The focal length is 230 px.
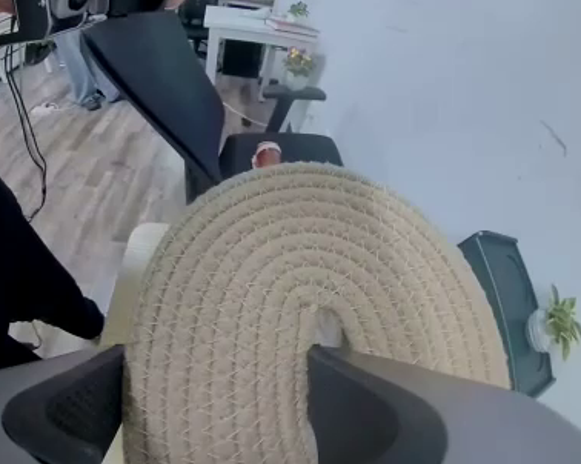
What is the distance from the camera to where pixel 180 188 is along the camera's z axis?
1.104 meters

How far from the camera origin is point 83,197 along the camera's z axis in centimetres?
88.1

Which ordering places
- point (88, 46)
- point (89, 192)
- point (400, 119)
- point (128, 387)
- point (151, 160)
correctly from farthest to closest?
point (151, 160) → point (89, 192) → point (400, 119) → point (88, 46) → point (128, 387)

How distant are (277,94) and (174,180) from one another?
719 mm

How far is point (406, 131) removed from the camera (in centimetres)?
63.9

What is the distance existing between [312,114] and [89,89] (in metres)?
1.631

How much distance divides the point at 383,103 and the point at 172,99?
0.659 m

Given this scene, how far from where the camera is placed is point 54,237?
0.734 m

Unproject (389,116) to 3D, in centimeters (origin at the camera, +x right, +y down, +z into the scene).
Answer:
(32.5, -35.8, 70.1)

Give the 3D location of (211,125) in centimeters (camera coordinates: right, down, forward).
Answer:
(-20.7, -30.0, 58.3)

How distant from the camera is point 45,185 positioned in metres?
0.816

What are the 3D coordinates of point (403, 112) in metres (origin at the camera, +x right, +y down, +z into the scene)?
(0.345, -0.341, 0.645)

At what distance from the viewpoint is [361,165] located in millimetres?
842

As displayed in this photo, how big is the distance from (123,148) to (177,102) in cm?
106.8

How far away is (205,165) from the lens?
479 mm

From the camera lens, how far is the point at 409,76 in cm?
60.7

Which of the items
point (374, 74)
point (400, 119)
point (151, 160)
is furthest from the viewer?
point (151, 160)

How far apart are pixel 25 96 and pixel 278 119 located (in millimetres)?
2412

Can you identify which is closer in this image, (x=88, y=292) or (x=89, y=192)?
(x=88, y=292)

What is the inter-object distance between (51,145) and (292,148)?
1.537 metres

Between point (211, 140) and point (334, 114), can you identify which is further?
point (334, 114)

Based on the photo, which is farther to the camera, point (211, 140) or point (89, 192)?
point (89, 192)

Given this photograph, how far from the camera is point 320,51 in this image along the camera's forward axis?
1141 millimetres
